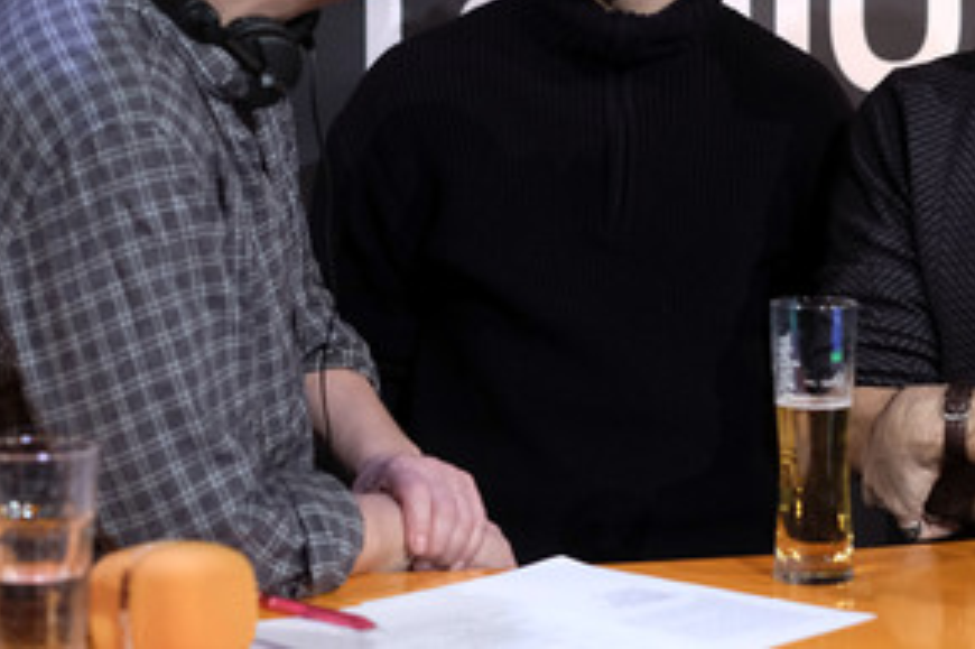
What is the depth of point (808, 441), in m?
1.569
